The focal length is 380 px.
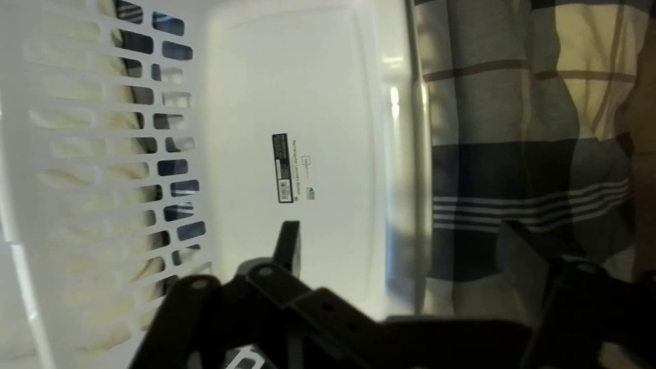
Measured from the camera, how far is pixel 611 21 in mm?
434

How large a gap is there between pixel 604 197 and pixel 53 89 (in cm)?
66.8

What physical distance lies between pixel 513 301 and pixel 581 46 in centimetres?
30.5

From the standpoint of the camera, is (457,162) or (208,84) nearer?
(457,162)

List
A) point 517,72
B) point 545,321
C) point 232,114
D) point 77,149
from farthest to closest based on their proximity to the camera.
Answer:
1. point 232,114
2. point 77,149
3. point 517,72
4. point 545,321

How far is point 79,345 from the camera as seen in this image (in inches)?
18.36

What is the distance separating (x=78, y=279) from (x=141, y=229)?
0.12m

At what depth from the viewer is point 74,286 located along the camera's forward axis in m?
0.47

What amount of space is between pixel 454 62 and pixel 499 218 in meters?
0.19

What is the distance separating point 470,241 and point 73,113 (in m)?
0.52

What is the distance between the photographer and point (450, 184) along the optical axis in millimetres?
445

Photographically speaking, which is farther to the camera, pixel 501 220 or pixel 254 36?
pixel 254 36

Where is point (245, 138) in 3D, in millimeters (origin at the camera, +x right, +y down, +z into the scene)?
(-127, -73, 566)

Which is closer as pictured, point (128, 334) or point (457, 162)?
point (457, 162)

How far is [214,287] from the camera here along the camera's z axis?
111 mm

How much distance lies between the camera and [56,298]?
0.45 m

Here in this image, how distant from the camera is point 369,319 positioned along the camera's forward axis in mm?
88

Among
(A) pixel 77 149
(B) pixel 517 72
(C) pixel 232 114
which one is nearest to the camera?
(B) pixel 517 72

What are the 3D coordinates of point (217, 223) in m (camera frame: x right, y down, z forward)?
(-0.183, 0.060, 0.610)

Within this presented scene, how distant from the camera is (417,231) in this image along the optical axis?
464mm

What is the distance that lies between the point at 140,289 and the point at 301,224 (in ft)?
0.84

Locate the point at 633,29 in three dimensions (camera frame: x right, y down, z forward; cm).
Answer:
(36.4, -18.8, 45.1)

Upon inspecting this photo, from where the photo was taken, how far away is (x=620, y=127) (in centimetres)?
48.2
